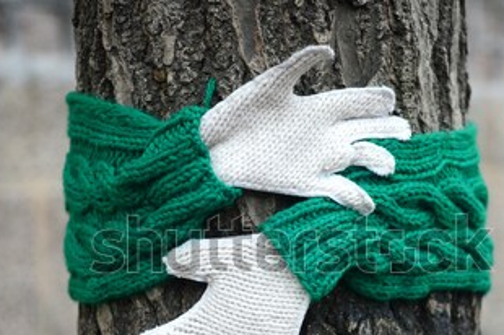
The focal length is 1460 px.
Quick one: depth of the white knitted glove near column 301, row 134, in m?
1.27 m

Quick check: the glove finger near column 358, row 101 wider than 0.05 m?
no

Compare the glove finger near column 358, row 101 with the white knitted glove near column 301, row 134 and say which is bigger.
the white knitted glove

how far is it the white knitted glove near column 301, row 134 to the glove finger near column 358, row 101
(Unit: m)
0.06 m

